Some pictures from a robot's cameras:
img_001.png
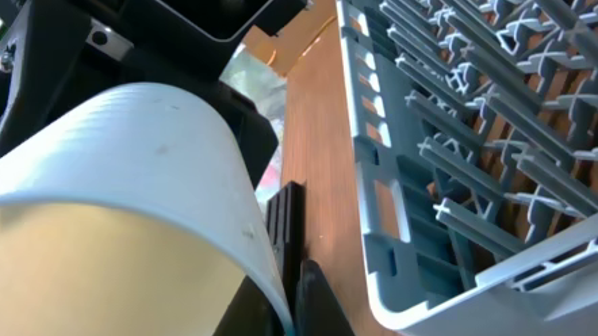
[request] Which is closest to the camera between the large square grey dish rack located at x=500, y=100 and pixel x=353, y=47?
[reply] the large square grey dish rack located at x=500, y=100
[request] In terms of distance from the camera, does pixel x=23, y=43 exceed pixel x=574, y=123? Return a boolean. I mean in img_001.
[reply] false
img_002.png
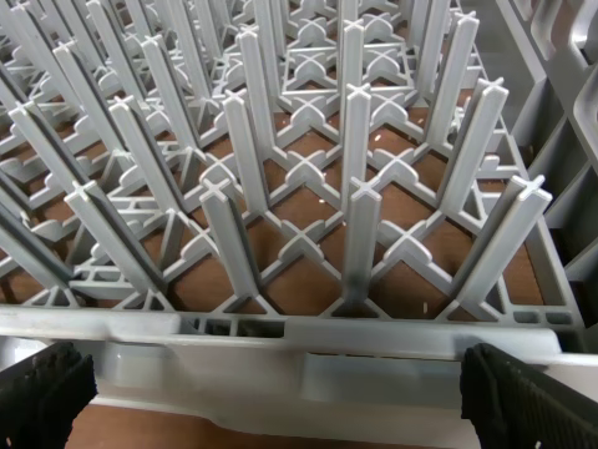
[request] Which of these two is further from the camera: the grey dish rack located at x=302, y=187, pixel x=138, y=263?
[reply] the grey dish rack located at x=302, y=187
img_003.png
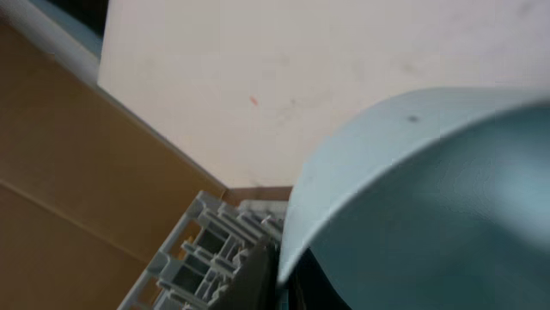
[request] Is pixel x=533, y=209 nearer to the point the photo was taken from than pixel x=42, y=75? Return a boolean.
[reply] true
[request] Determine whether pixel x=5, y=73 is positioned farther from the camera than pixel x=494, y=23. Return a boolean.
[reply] true
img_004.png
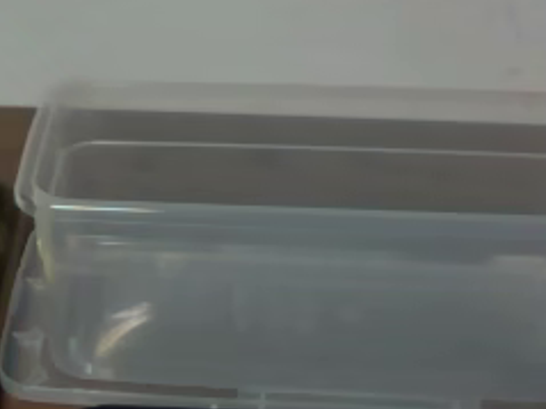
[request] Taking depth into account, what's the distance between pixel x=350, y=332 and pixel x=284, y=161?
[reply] 11.3 cm
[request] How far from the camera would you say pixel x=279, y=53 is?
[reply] 60.5 cm
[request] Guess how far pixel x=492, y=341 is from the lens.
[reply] 33.1 cm
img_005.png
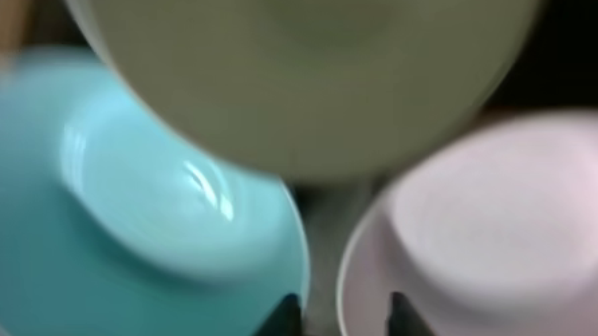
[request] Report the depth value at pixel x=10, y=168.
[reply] 15.8 cm
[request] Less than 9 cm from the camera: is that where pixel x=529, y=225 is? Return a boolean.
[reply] false
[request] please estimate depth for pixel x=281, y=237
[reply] 17.9 cm
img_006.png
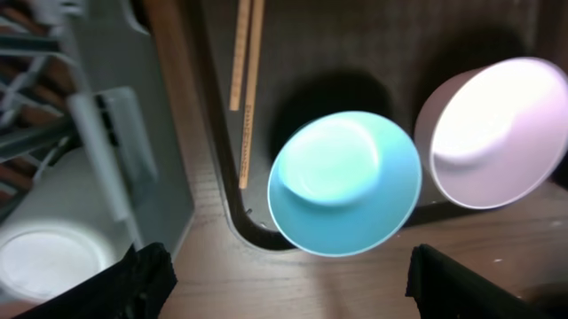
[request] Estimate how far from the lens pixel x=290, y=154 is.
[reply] 24.8 cm
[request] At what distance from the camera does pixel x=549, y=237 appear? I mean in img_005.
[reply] 16.2 cm
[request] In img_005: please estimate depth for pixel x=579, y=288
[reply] 16.3 cm
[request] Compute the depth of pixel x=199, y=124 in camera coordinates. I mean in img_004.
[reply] 38.5 cm
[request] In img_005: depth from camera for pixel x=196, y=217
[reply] 18.5 cm
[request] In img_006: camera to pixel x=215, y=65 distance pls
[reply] 22.0 cm
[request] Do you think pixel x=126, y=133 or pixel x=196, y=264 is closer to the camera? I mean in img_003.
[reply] pixel x=196, y=264
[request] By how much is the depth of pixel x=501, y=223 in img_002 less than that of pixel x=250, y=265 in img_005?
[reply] 4.4 cm
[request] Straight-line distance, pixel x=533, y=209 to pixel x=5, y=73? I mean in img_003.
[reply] 66.2 cm
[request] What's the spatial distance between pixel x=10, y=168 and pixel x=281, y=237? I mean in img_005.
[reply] 9.8 cm
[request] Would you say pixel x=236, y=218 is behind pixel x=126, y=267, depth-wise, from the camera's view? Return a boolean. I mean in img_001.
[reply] false
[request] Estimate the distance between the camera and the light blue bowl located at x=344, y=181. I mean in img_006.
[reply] 26.5 cm
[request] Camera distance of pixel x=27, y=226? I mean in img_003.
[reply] 45.1 cm
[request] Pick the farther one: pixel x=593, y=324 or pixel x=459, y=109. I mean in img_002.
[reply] pixel x=459, y=109
